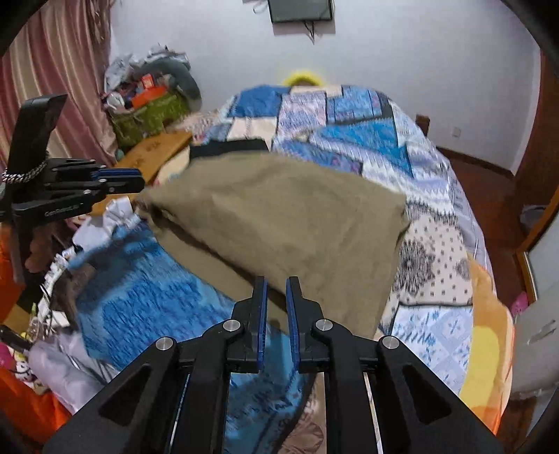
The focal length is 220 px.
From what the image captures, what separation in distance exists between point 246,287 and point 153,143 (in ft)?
3.117

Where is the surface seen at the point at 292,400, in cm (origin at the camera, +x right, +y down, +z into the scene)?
(1.5, 12.7, 12.5)

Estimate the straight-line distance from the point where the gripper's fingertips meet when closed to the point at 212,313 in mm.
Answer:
66

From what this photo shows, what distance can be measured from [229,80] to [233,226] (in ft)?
5.482

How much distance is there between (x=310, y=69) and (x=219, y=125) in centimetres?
99.9

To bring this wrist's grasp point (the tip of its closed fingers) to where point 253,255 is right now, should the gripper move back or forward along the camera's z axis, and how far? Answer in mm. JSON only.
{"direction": "forward", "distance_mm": 64}

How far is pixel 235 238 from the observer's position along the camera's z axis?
20.4cm

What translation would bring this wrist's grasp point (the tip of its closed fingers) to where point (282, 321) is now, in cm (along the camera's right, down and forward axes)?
(0.7, 3.5, 3.4)

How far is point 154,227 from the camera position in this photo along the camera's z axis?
0.796 ft

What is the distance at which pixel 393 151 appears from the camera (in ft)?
1.553

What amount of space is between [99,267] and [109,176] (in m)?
0.117

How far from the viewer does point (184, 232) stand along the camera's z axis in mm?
229

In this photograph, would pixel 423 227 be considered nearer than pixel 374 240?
No

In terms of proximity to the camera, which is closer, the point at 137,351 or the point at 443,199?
the point at 137,351

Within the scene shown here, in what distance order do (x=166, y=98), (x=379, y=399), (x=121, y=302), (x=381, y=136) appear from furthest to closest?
(x=166, y=98) > (x=381, y=136) > (x=121, y=302) > (x=379, y=399)

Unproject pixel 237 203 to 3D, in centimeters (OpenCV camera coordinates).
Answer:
(-3.9, -3.1, 23.8)

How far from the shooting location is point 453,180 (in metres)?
0.385

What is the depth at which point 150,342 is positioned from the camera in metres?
0.137

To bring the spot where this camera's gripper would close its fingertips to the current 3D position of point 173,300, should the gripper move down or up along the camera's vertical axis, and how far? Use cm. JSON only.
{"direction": "down", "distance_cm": 2.4}

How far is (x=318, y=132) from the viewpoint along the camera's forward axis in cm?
45.4

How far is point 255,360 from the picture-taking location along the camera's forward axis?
0.066m

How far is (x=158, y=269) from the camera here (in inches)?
7.80

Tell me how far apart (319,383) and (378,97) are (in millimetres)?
796

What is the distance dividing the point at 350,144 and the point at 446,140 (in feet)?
5.210

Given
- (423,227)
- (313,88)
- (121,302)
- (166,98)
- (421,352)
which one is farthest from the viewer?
(166,98)

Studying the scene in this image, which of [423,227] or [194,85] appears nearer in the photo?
[423,227]

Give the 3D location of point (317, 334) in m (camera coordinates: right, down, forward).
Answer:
(0.017, 0.039, 0.075)
